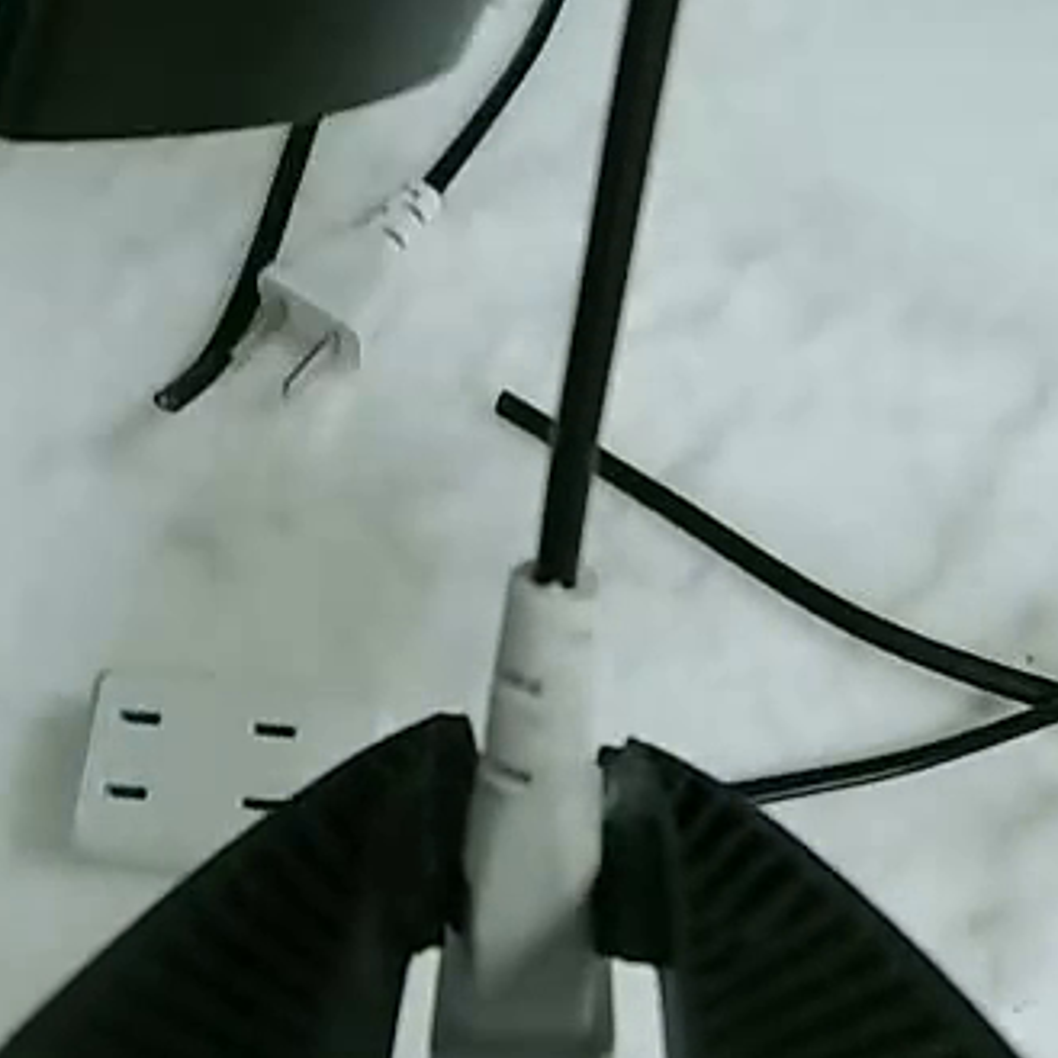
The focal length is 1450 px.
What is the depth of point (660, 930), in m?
0.115
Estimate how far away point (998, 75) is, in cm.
31.2
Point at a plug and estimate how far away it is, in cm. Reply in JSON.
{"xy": [329, 297], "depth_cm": 27.6}
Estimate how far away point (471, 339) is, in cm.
28.3
